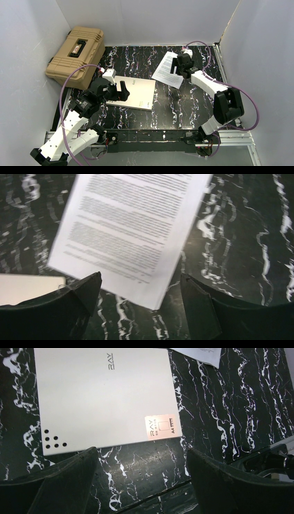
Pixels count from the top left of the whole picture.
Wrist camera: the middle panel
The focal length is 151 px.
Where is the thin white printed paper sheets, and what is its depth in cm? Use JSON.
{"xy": [128, 226], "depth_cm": 25.8}
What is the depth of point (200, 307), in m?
0.094
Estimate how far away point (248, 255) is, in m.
0.247
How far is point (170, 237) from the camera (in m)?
0.254
